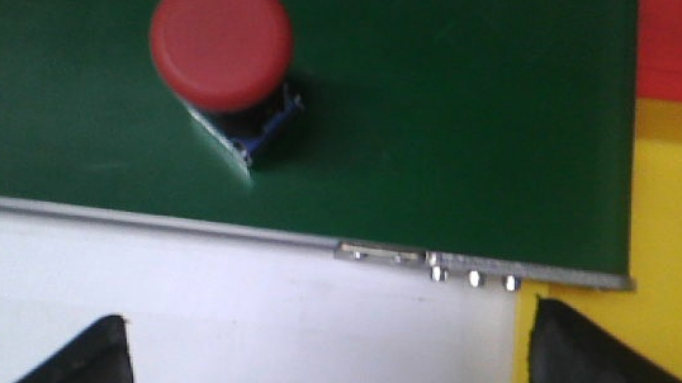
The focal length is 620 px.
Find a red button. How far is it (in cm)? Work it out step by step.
Location: (221, 34)
Endpoints: (155, 63), (288, 18)
Span in pixels = sqrt((288 - 155)^2 + (63 - 18)^2) = 140 px
Physical span ≈ 3.8 cm
Distance from the camera = focal length * physical span / span in pixels = 620 * 3.8 / 140 = 16.8 cm
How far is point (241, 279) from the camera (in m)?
0.300
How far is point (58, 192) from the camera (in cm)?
23.5
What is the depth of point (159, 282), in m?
0.299
